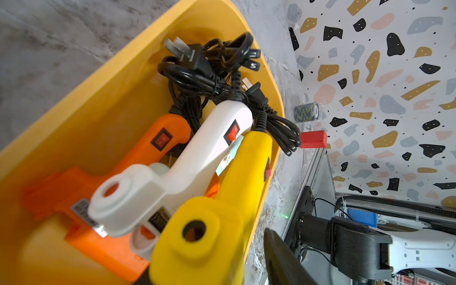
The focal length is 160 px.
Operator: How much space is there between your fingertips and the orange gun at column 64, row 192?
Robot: 9.8 cm
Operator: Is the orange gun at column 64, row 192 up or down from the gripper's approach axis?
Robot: up
